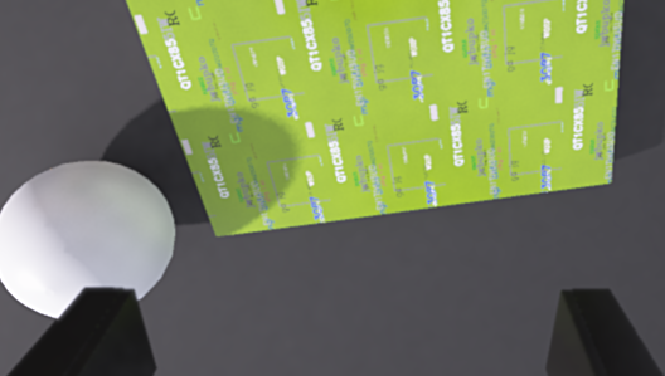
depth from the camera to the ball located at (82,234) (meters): 0.22
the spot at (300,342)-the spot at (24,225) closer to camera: spot at (24,225)
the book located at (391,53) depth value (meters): 0.21
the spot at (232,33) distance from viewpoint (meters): 0.21
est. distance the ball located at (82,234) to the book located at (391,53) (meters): 0.14
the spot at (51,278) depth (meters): 0.22
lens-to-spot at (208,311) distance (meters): 0.32
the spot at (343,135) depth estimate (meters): 0.23
